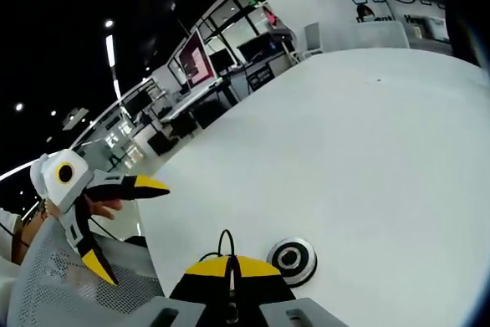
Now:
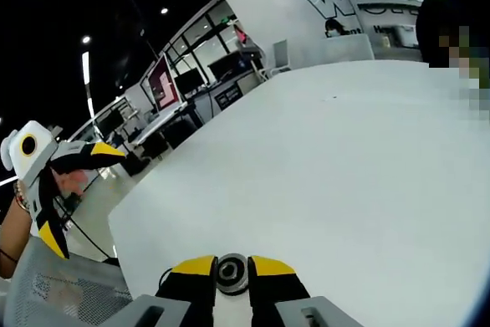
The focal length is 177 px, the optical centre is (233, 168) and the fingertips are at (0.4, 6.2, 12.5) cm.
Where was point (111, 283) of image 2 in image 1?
[136, 266]
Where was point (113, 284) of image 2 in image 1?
[138, 268]
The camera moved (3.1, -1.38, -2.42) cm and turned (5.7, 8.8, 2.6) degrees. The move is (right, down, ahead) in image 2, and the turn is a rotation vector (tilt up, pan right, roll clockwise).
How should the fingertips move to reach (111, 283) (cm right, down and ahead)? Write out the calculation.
Match in image 1: (136, 266)
Lens distortion: too large to triangulate
Depth ≈ 20.1 cm
Right of the camera ≈ -20.7 cm
Down from the camera ≈ 19.5 cm
From the fingertips = (right, down, depth) - fingertips = (-20.7, 19.5, 20.1) - (0.4, 6.2, 12.5) = (-21.1, 13.3, 7.6) cm
Is that point where the fingertips would close? no
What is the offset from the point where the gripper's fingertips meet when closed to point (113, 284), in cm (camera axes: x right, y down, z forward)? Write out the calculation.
Match in image 1: (138, 268)
Lens distortion: too large to triangulate
Depth ≈ 20.0 cm
Right of the camera ≈ -20.3 cm
Down from the camera ≈ 19.7 cm
From the fingertips = (right, down, depth) - fingertips = (-20.3, 19.7, 20.0) - (0.4, 6.2, 12.5) = (-20.7, 13.5, 7.5) cm
Is that point where the fingertips would close? no
